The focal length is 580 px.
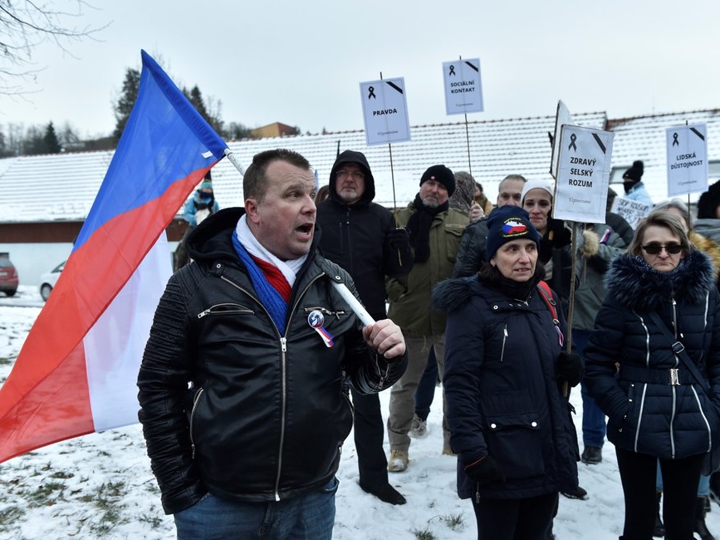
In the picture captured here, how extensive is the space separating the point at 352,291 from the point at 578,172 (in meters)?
1.61

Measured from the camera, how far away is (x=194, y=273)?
2.09 meters

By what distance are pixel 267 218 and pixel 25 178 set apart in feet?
106

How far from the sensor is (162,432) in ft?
6.60

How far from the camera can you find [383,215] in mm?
4252

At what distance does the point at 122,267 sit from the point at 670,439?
2.85 meters

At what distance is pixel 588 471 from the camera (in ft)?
15.1

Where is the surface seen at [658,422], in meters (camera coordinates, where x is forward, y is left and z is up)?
(2.92, -1.51, -0.77)

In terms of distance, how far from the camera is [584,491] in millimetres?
4218

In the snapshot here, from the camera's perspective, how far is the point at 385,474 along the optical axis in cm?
418

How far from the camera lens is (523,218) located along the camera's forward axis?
300 centimetres

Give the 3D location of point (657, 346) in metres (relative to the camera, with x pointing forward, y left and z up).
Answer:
(3.00, -1.54, -0.40)

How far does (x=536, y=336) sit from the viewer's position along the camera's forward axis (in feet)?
9.35

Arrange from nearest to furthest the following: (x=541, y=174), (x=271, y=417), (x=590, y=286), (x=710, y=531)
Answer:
1. (x=271, y=417)
2. (x=710, y=531)
3. (x=590, y=286)
4. (x=541, y=174)

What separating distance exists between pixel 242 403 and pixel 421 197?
3.03m

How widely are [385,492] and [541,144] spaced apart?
1943cm

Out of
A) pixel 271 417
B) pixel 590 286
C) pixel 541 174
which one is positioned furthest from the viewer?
pixel 541 174

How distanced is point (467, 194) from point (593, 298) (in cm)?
137

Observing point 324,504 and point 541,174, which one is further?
point 541,174

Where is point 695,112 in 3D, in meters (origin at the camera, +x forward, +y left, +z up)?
(20.73, -12.03, 5.64)

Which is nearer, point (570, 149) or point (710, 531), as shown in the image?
point (570, 149)

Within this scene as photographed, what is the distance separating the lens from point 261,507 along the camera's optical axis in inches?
80.8
